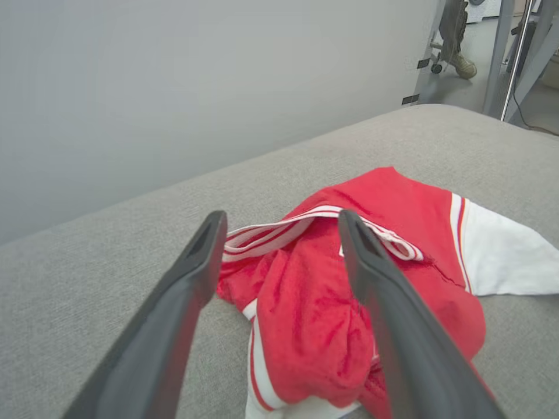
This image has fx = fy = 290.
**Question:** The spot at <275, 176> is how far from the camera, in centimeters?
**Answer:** 36.9 centimeters

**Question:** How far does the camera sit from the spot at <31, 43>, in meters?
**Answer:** 0.360 meters

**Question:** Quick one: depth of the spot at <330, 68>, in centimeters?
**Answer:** 60.5 centimeters

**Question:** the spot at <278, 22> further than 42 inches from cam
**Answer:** no

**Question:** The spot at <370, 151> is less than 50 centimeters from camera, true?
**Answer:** yes

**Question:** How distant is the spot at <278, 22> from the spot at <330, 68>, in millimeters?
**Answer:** 158 millimeters

